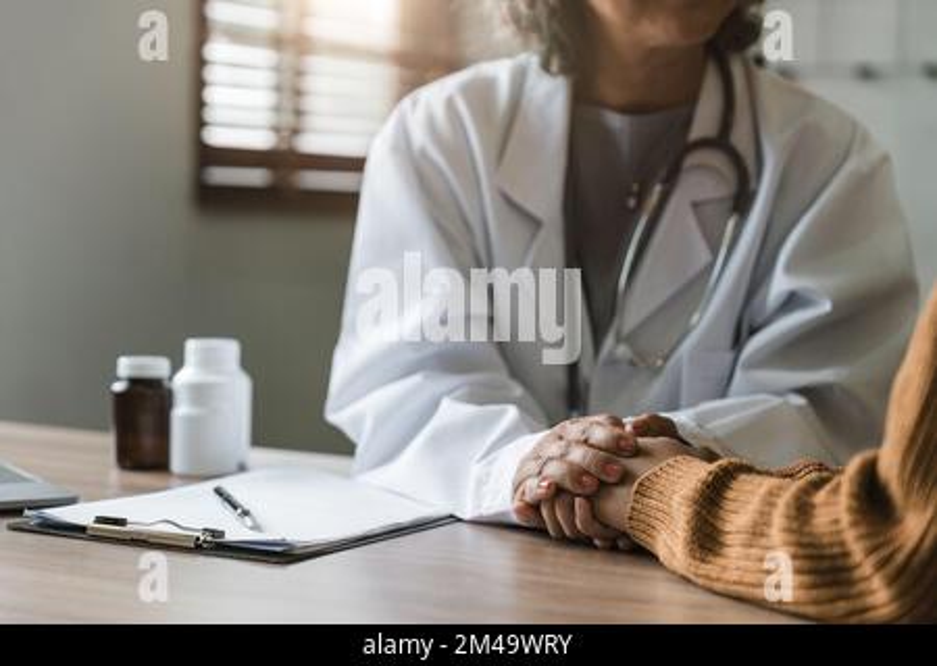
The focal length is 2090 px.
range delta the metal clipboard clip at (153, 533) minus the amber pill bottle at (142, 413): -1.3 ft.
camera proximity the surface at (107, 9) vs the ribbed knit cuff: The ribbed knit cuff.
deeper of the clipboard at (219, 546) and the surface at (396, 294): The surface at (396, 294).
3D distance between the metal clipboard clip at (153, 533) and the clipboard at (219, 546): 0.2 ft.
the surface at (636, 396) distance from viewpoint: 6.6 ft.
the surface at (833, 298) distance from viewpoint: 6.5 ft.
